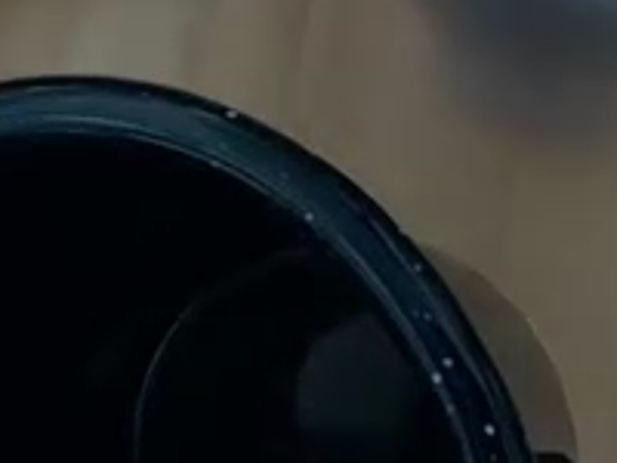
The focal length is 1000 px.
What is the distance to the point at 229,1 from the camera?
279 mm

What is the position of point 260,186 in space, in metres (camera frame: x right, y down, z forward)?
(-0.004, -0.004, 0.104)

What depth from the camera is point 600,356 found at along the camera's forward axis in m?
0.221

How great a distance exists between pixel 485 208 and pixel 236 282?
0.263 feet

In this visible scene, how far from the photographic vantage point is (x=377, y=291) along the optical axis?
97mm

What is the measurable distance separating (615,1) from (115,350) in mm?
99

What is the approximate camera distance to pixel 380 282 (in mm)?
97

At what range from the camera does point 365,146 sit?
0.232 meters

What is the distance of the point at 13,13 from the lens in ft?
0.942

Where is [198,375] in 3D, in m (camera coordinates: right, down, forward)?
(-0.018, 0.024, 0.169)

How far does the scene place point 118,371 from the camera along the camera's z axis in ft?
0.544

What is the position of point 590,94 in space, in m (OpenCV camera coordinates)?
(0.064, -0.031, 0.225)

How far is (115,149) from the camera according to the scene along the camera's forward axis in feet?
0.374

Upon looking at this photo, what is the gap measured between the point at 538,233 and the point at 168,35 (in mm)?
118

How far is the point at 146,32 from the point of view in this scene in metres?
0.282
